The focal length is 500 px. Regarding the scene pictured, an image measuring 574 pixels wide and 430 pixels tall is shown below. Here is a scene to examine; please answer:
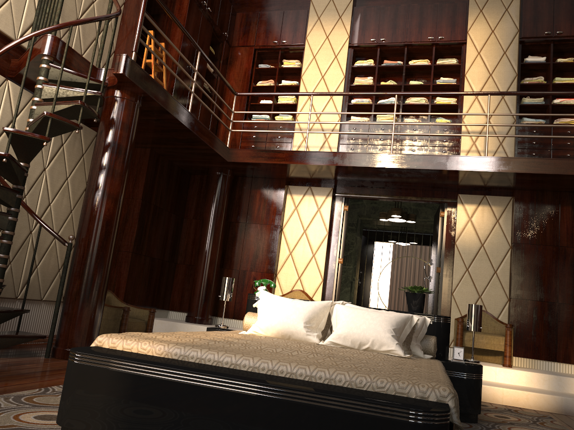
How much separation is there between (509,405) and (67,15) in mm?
5293

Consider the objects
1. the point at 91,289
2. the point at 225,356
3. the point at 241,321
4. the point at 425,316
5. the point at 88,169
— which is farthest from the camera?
the point at 241,321

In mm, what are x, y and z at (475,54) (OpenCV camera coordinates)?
(2340, -1999, 6166)

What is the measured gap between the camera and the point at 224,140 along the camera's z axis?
688cm

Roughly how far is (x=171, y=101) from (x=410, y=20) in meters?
3.66

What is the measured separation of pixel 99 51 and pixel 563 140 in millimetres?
5050

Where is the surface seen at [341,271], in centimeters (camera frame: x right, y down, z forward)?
(68, 71, 620)

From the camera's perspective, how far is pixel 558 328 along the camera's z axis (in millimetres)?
5207

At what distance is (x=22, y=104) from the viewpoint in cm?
424

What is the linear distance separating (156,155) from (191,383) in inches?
179

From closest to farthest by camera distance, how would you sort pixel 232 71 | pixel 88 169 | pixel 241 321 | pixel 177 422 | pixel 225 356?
pixel 177 422, pixel 225 356, pixel 88 169, pixel 241 321, pixel 232 71

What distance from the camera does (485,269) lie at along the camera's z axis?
5.60 m

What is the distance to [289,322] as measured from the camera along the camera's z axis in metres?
3.05

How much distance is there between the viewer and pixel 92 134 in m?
5.13

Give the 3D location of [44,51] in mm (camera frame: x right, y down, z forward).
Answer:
(-1801, -1214, 3694)

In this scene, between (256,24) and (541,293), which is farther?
(256,24)

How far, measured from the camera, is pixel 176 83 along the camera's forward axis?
19.2 ft

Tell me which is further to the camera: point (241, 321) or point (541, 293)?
point (241, 321)

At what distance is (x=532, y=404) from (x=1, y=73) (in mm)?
5227

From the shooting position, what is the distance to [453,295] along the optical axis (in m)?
5.65

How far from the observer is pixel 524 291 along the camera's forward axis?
5.36m

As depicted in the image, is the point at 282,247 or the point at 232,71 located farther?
the point at 232,71

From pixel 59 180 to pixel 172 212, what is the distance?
1.77 metres
